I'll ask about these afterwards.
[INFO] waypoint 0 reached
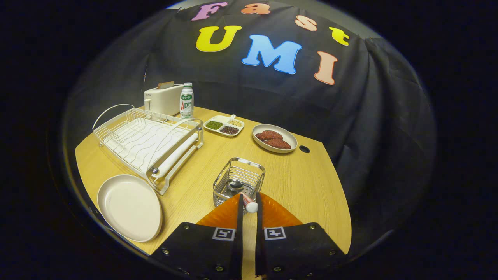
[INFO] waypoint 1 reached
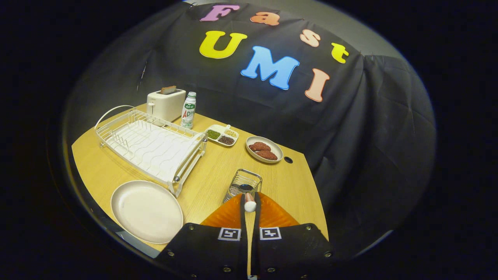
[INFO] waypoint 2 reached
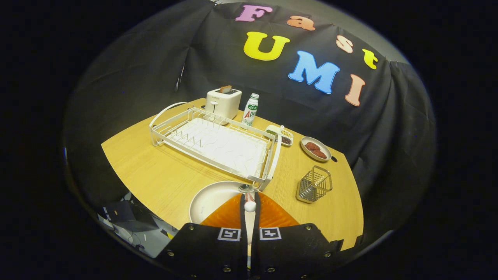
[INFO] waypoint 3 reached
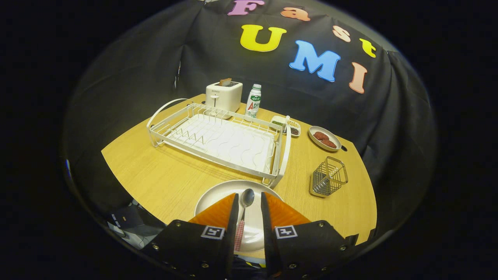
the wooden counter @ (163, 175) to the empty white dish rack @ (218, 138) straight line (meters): 0.229
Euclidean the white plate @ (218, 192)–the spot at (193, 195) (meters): 0.065
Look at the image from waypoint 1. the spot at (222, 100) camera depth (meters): 0.813
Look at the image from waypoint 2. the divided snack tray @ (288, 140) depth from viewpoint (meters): 0.632
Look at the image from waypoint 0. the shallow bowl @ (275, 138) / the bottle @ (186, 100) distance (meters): 0.406
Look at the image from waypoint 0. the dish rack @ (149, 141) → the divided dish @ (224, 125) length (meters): 0.316
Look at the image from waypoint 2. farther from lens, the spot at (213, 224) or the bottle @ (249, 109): bottle @ (249, 109)
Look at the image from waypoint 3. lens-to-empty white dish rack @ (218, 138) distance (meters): 0.428
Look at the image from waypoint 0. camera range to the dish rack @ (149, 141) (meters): 0.325
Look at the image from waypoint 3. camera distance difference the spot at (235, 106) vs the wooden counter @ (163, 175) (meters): 0.325
